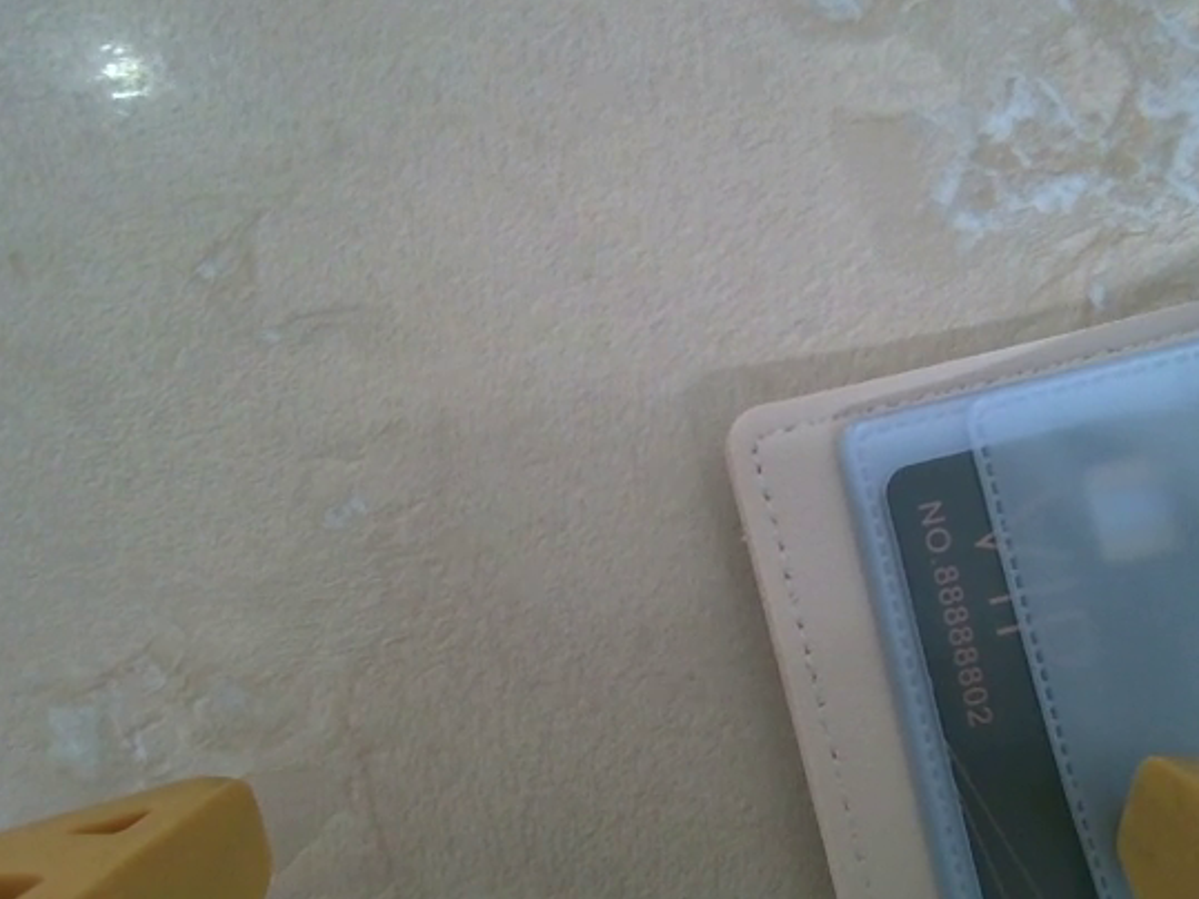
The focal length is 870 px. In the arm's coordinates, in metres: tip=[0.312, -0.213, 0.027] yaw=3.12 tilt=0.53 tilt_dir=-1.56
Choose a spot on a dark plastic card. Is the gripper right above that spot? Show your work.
Dark plastic card: pixel (1019, 795)
Where the gripper would land: (684, 777)
Error right in the picture ≈ 0.039 m
Error up in the picture ≈ -0.001 m
Picture right, in the arm's axes = (cos(yaw), sin(yaw)) = (cos(3.12), sin(3.12)) = (-1.000, 0.022)
Picture up, in the arm's axes = (-sin(yaw), cos(yaw)) = (-0.022, -1.000)
Move = error right × picture right + error up × picture up = 0.039 × (-1.000, 0.022) + (-0.001) × (-0.022, -1.000) = (-0.039, 0.002) m
Target = tip + move = (0.312, -0.213) + (-0.039, 0.002) = (0.273, -0.211) m
Length of the move = √((-0.039)² + 0.002²) = 0.039 m
Lined up (within 0.02 m)? 0.039 ≥ 0.02, so no
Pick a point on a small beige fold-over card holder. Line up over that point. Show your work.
Small beige fold-over card holder: pixel (801, 695)
Where the gripper would land: (684, 777)
Error right in the picture ≈ 0.014 m
Error up in the picture ≈ 0.009 m
Picture right, in the arm's axes = (cos(yaw), sin(yaw)) = (cos(3.12), sin(3.12)) = (-1.000, 0.022)
Picture up, in the arm's axes = (-sin(yaw), cos(yaw)) = (-0.022, -1.000)
Move = error right × picture right + error up × picture up = 0.014 × (-1.000, 0.022) + 0.009 × (-0.022, -1.000) = (-0.014, -0.009) m
Target = tip + move = (0.312, -0.213) + (-0.014, -0.009) = (0.298, -0.222) m
Length of the move = √((-0.014)² + (-0.009)²) = 0.017 m
Lined up to begin with (within 0.02 m)? 0.017 < 0.02, so yes
